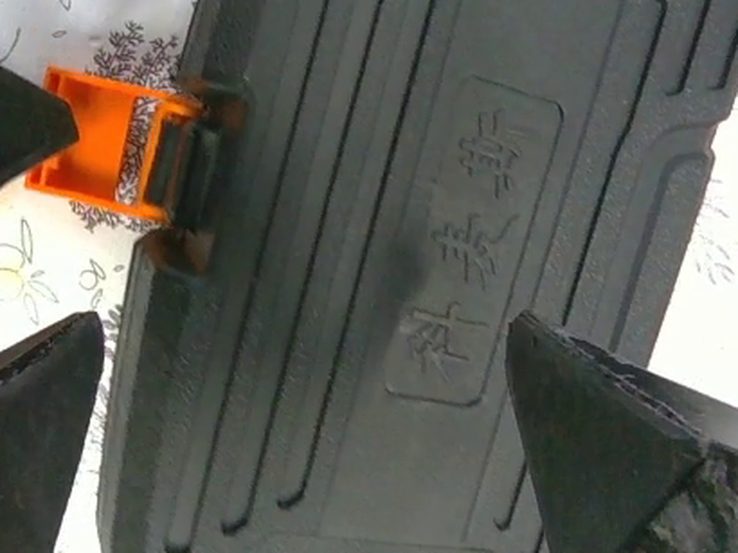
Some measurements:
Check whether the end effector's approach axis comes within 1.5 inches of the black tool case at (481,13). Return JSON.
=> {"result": false}
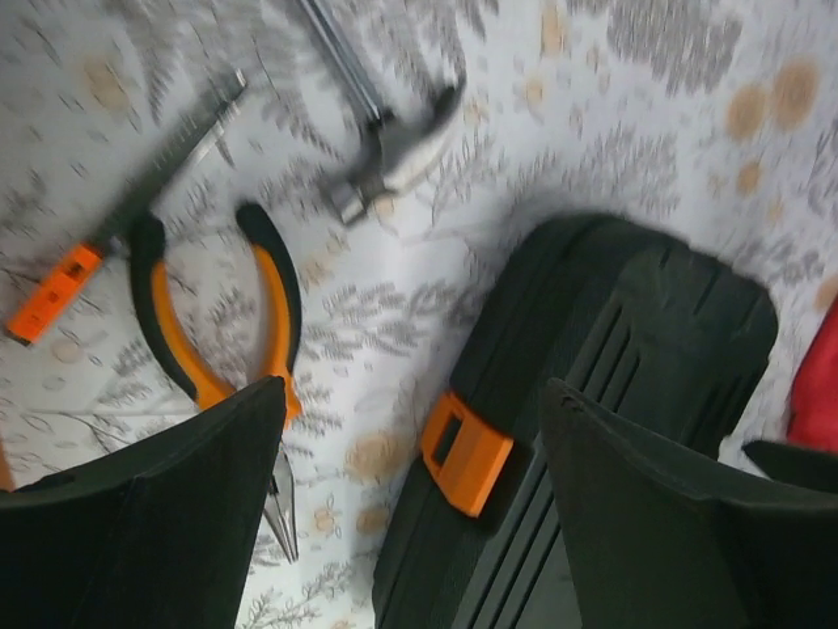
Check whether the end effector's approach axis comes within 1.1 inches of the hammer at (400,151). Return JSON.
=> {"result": true}
